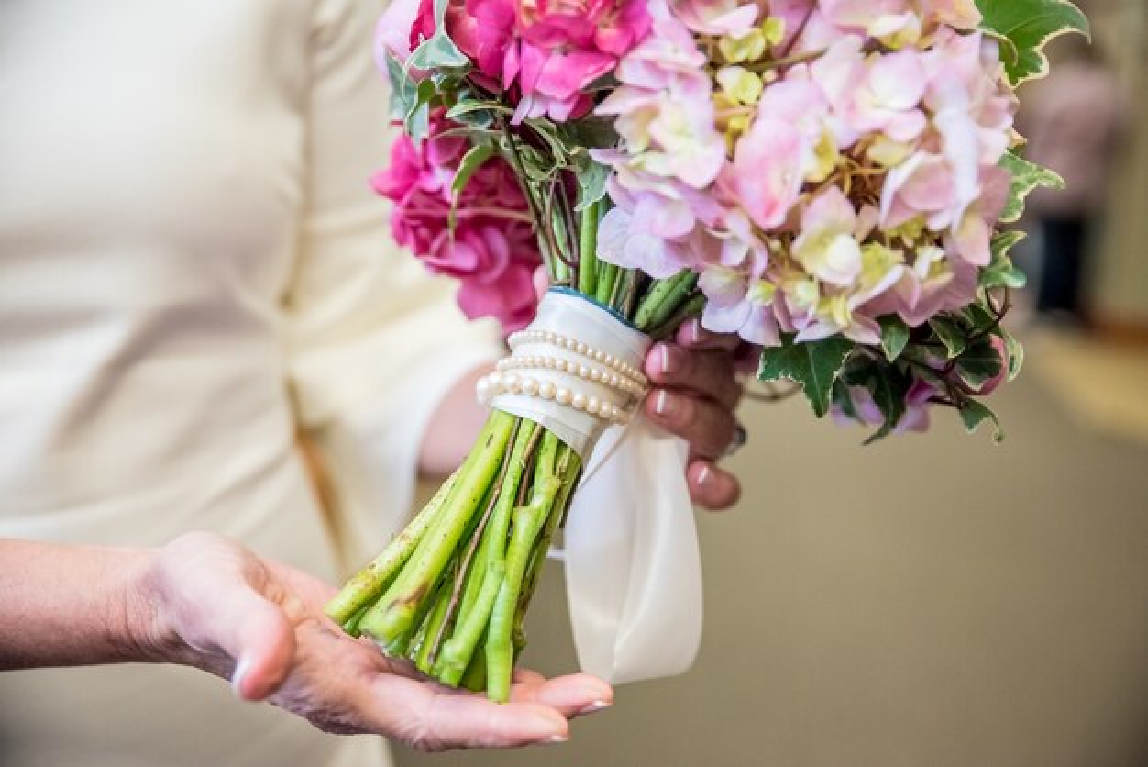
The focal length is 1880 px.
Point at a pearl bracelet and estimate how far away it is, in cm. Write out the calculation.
Location: (549, 393)
Edge pixels: (479, 380), (628, 413)
Size in the image = sqrt((628 - 479)^2 + (413 - 380)^2) = 153 px
Physical size: about 5.7 cm
Depth = focal length * physical size / size in the image = 1880 * 5.7 / 153 = 70.0 cm
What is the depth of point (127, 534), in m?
0.84
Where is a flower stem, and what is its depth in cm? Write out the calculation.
Location: (518, 571)
Edge pixels: (488, 696), (551, 433)
Size in the image = sqrt((551 - 488)^2 + (696 - 433)^2) = 270 px
Physical size: about 9.8 cm
Depth = focal length * physical size / size in the image = 1880 * 9.8 / 270 = 68.2 cm
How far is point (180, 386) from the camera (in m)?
0.86
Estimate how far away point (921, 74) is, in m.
0.63
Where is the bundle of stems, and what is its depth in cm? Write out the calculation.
Location: (496, 505)
Edge pixels: (415, 663), (624, 270)
Size in the image = sqrt((624 - 415)^2 + (663 - 270)^2) = 445 px
Physical size: about 16.4 cm
Depth = focal length * physical size / size in the image = 1880 * 16.4 / 445 = 69.3 cm
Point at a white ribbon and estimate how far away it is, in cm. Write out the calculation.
Location: (622, 516)
Edge pixels: (574, 296), (651, 678)
Size in the image = sqrt((651 - 574)^2 + (678 - 296)^2) = 390 px
Physical size: about 16.4 cm
Depth = focal length * physical size / size in the image = 1880 * 16.4 / 390 = 79.1 cm
